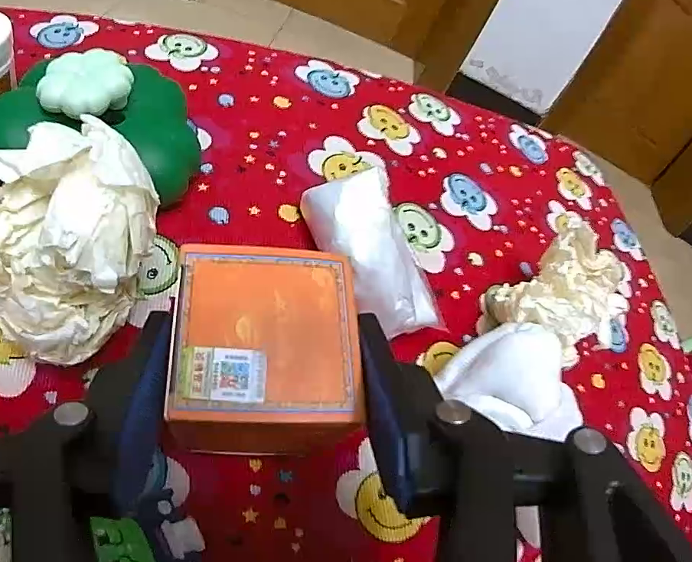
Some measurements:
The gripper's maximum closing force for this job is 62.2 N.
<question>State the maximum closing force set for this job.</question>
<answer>The maximum closing force is set to 62.2 N.</answer>
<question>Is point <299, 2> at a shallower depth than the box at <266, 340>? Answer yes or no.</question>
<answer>No</answer>
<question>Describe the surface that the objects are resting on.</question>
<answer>The objects are on a table covered with a red cloth printed with smiling flowers and small stars.</answer>
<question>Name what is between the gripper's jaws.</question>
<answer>An orange box with a QR code sticker</answer>
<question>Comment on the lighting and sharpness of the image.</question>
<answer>Evenly lit indoors, slightly soft focus</answer>
